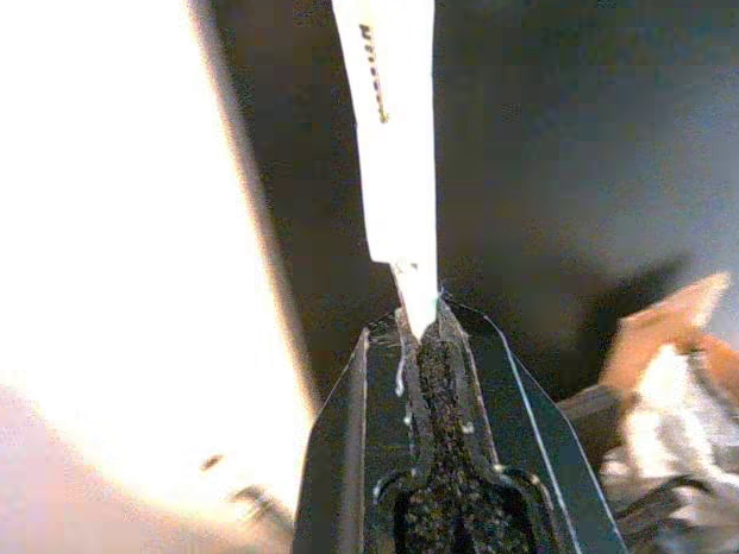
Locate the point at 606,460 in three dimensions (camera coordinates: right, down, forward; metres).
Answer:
(0.234, 0.182, 0.478)

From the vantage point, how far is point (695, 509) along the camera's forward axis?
39.0cm

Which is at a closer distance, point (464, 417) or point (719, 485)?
point (464, 417)

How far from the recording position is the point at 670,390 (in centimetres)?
42.4

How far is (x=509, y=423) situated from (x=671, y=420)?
1.453ft

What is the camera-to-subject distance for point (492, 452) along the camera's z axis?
0.203ft

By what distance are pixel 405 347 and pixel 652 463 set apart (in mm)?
458

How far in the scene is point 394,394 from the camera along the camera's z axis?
7.2cm

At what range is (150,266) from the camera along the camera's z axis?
1.005 feet

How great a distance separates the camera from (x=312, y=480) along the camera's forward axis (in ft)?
0.209

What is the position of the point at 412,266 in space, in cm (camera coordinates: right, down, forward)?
(0.7, -0.2, 8.2)

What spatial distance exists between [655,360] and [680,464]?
88 millimetres

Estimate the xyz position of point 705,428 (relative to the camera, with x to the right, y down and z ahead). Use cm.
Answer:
(28.0, 12.7, 40.2)

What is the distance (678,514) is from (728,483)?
5.1 centimetres

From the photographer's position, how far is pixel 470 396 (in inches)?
2.73

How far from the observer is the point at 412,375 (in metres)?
0.076

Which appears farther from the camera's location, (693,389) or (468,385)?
(693,389)

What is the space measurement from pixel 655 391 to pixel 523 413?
44.5 centimetres

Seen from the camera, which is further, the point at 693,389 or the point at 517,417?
the point at 693,389

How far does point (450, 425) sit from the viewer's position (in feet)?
0.220
